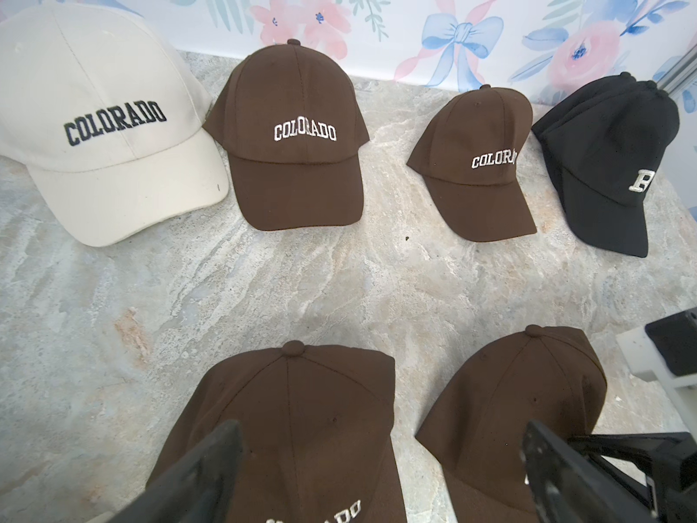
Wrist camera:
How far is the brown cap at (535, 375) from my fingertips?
0.212 metres
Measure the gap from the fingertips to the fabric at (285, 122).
0.331 metres
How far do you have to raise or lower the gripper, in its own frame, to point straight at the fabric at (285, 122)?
0.073 metres up
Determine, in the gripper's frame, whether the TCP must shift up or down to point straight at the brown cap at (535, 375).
down
